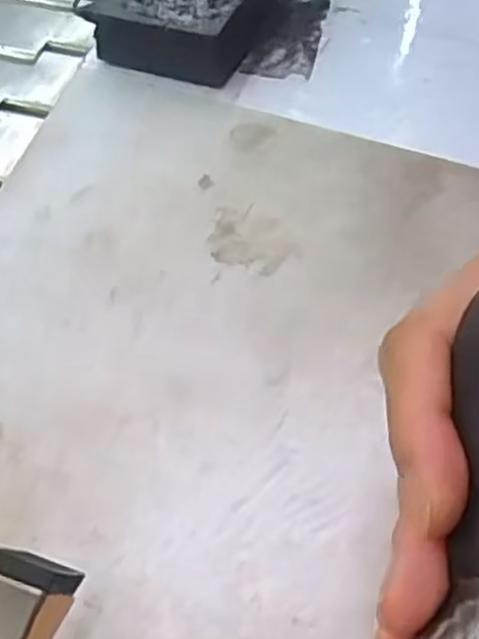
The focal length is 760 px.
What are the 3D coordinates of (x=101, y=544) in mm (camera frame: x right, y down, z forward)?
(-47, 76, 268)

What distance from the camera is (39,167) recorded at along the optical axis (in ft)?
1.209

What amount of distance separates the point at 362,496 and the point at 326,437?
0.080 feet

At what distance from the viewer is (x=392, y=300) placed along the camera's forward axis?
0.321 meters

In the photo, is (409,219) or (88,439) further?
(409,219)

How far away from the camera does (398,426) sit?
19.2cm

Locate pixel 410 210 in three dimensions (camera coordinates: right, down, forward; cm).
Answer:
(7.9, -5.1, 34.8)

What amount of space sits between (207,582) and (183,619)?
14mm

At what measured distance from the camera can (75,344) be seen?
1.010 feet

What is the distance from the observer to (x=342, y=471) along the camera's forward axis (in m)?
0.282

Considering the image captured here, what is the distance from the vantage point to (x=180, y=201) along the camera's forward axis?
35.1 cm

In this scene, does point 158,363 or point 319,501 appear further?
point 158,363

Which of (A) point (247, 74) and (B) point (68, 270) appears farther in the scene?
(A) point (247, 74)

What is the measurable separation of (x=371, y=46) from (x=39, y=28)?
9.61 inches

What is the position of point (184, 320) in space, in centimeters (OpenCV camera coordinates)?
(-2.3, 0.0, 31.6)

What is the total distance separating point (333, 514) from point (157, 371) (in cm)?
8.5

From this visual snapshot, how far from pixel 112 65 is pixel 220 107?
0.070m

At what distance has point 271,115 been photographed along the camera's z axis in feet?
1.249

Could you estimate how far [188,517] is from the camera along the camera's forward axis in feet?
0.899

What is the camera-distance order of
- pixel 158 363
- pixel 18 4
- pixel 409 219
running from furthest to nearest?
1. pixel 18 4
2. pixel 409 219
3. pixel 158 363

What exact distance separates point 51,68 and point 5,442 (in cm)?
29.9

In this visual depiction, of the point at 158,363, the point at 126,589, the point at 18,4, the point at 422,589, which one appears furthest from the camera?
the point at 18,4

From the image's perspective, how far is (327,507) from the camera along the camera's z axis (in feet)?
0.901
